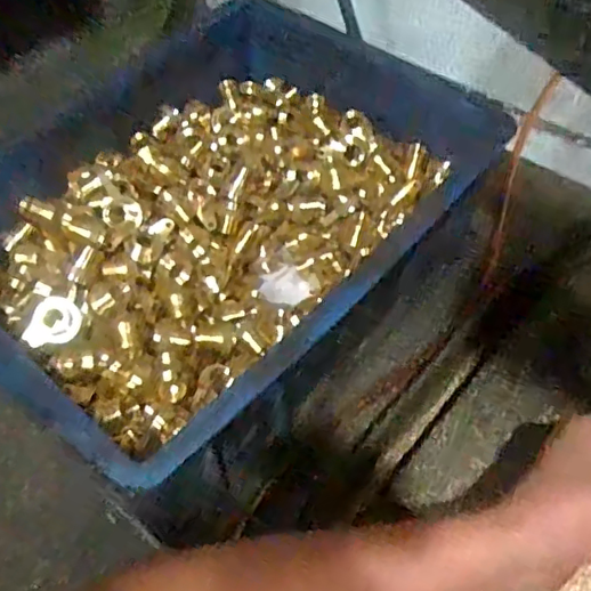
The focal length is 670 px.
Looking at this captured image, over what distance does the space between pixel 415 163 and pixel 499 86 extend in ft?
3.153

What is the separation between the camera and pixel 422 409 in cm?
50.6

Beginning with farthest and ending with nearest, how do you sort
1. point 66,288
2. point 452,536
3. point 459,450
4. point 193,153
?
point 193,153
point 66,288
point 459,450
point 452,536

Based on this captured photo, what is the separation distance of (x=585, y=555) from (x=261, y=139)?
0.398 m

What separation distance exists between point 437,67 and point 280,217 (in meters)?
0.979

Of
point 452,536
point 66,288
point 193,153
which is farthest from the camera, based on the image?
point 193,153

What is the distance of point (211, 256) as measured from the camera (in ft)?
1.885

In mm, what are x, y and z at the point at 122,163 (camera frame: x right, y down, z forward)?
(-152, -116, 577)

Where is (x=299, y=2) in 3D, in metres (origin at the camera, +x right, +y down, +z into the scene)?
(0.008, -0.700, 1.585)

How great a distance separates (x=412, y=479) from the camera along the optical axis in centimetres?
44.0

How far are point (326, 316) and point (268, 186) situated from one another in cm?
20.5

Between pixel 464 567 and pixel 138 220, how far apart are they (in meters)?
0.349

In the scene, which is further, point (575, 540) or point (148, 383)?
point (148, 383)

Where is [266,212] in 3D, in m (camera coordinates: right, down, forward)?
(-0.026, -0.074, 0.590)

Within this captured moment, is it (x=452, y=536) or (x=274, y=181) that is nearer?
(x=452, y=536)

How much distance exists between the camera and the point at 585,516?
1.088 feet

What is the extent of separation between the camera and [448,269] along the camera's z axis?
601 millimetres

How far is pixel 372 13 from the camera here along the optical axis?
1.393 meters

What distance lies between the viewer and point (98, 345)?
485 mm

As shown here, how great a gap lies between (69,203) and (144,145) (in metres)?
0.090

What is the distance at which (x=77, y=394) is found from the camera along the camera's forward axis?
17.91 inches

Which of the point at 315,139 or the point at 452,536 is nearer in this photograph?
the point at 452,536

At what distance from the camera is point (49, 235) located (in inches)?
21.04
